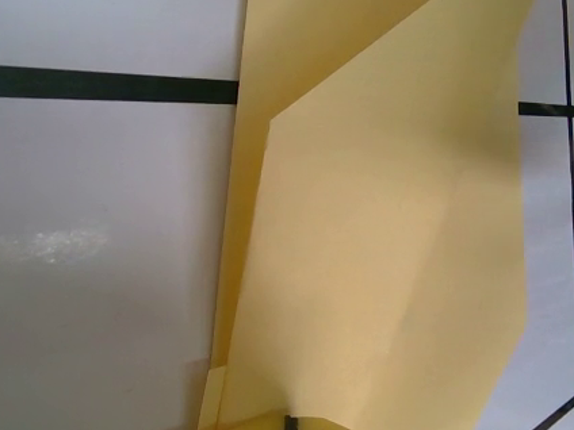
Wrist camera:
depth of point (x=18, y=223)
I need it in cm. Round it. Just the number. Answer: 7
which one closer to camera, point (x=45, y=79) or point (x=515, y=211)? Answer: point (x=45, y=79)
Quick one: point (x=268, y=66) nearer the lens than point (x=478, y=112)? Answer: Yes.
Please estimate how far point (x=259, y=315) lies from point (x=478, y=112). I need it in cm. Round it. Just the number. Answer: 8
does point (x=221, y=115) exceed 5 centimetres in distance from the camera Answer: Yes.
How far does the camera sit from point (x=259, y=315)? I need it in cm. Round it. Just the number. Answer: 9
